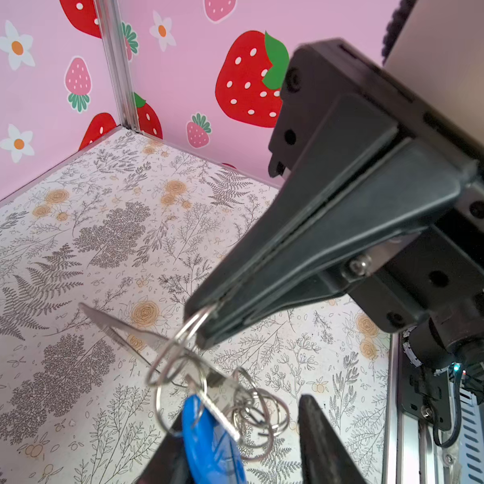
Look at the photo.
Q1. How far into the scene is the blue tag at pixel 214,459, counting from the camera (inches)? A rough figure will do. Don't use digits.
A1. Three inches

